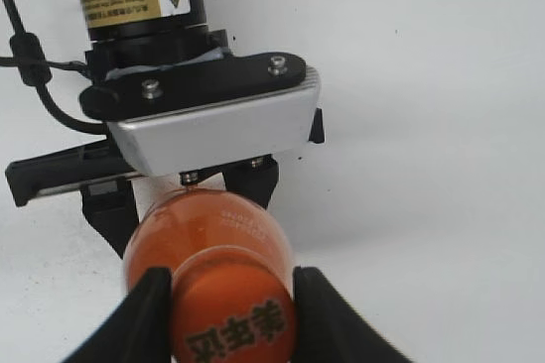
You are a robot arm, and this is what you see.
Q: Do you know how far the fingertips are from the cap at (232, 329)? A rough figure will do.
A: 0.02 m.
